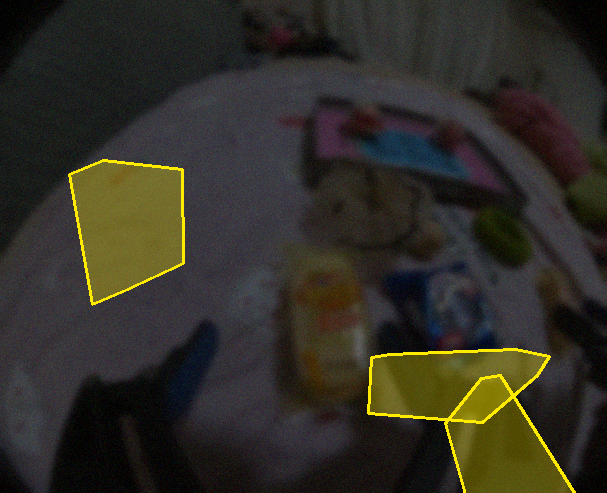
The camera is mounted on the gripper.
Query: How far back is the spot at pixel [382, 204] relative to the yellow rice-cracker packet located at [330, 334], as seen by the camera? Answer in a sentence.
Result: Depth-wise, the spot at pixel [382, 204] exceeds the yellow rice-cracker packet located at [330, 334] by 51 millimeters.
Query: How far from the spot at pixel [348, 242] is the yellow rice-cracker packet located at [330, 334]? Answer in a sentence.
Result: A straight line from the yellow rice-cracker packet located at [330, 334] to the spot at pixel [348, 242] would be 67 millimeters long.
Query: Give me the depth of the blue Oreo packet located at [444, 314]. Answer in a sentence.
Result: The camera's distance to the blue Oreo packet located at [444, 314] comes out to 120 millimeters.
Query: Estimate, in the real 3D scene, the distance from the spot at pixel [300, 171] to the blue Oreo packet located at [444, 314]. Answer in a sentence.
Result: The blue Oreo packet located at [444, 314] lies at a distance from the spot at pixel [300, 171] of about 195 millimeters.
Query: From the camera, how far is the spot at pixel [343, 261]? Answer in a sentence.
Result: Looking through the camera, the spot at pixel [343, 261] is about 136 millimeters away.
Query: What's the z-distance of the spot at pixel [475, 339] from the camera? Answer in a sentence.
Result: The distance from the camera to the spot at pixel [475, 339] is 109 millimeters.
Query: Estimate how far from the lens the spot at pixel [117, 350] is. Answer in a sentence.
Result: Measured from the camera, the spot at pixel [117, 350] is 113 millimeters away.
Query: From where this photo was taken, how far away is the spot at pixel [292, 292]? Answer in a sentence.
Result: The spot at pixel [292, 292] is at a depth of 125 millimeters.
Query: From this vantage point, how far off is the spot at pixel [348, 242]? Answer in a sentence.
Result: The photo places the spot at pixel [348, 242] at a depth of 151 millimeters.
